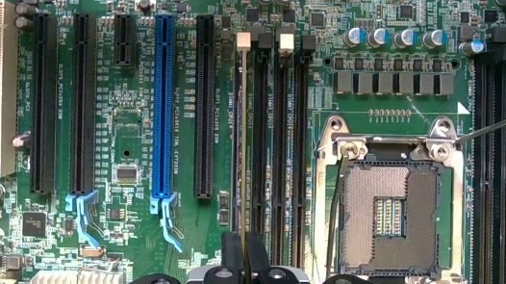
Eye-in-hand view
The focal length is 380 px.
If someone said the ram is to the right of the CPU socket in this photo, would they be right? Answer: No.
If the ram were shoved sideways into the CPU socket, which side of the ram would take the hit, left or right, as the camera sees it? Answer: Right.
